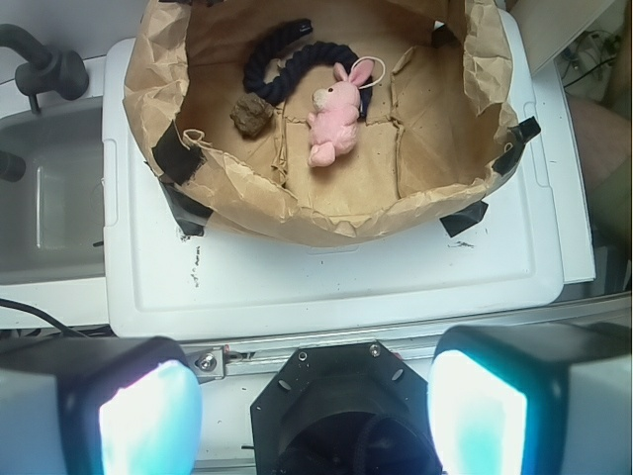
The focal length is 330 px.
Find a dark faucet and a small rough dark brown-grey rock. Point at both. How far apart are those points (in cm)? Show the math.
Dark faucet: at (51, 69), depth ≈ 28.3 cm
Small rough dark brown-grey rock: at (251, 113), depth ≈ 27.4 cm
Gap in the image plane ≈ 20.2 cm
Depth gap = 28.3 − 27.4 = 0.9 cm
Distance = √(gap in the image plane² + depth gap²) = √(20.2² + 0.9²) = 20.2 cm
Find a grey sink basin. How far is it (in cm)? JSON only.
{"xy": [51, 228], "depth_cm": 36.9}
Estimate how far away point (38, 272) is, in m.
0.311
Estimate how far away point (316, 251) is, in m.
0.286
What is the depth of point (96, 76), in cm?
32.4
